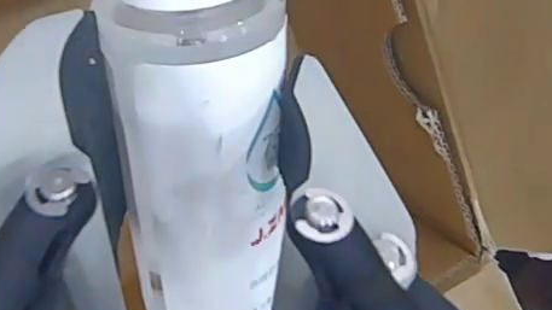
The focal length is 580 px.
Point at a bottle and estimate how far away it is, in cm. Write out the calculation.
Position in the image: (195, 47)
Opposite edges: (103, 49), (284, 19)
Size in the image = √((284 − 103)² + (49 − 19)²) = 183 px
Physical size ≈ 3.5 cm
Distance = focal length × physical size / size in the image = 580 × 3.5 / 183 = 11.1 cm
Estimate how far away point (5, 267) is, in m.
0.080
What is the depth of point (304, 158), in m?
0.108
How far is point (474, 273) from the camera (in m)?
0.310
